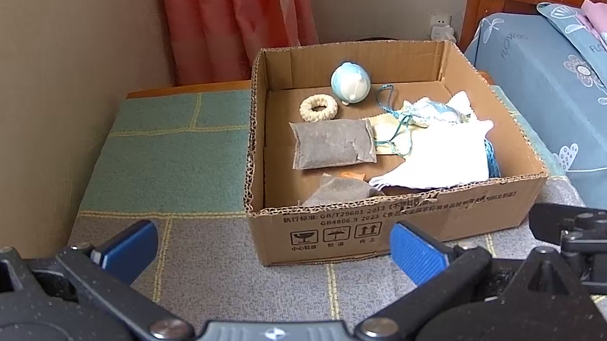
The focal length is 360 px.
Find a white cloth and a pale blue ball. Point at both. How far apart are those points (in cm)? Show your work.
White cloth: at (437, 160), depth ~ 27.9 cm
Pale blue ball: at (350, 83), depth ~ 39.4 cm
Difference in the image plane ~ 9.6 cm
Depth difference = 39.4 - 27.9 = 11.5 cm
Distance = sqrt(difference in the image plane**2 + depth difference**2) = sqrt(9.6**2 + 11.5**2) = 15.0 cm
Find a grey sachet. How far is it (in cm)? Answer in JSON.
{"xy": [334, 145], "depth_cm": 33.7}
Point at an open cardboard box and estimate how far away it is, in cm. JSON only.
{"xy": [419, 212], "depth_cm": 24.3}
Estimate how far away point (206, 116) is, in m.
0.441
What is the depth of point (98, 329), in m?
0.055
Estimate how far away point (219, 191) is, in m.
0.351
